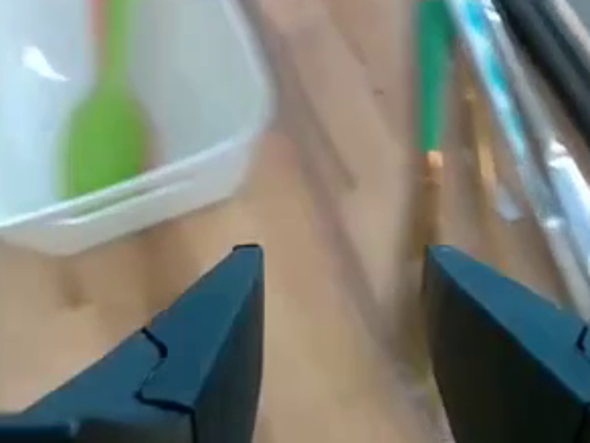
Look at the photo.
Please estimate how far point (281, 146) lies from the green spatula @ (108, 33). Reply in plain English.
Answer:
Looks like 10.5 cm.
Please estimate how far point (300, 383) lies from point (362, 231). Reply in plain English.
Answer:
They're about 8.0 cm apart.
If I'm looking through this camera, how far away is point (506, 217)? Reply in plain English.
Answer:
Its depth is about 33.6 cm.
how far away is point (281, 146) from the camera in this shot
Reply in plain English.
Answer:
Roughly 34.9 cm.
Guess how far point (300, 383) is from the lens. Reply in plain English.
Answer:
Looks like 31.3 cm.
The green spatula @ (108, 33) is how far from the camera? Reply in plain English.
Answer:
31.4 cm or so.
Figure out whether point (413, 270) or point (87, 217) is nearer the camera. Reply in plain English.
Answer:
Point (87, 217) is nearer.
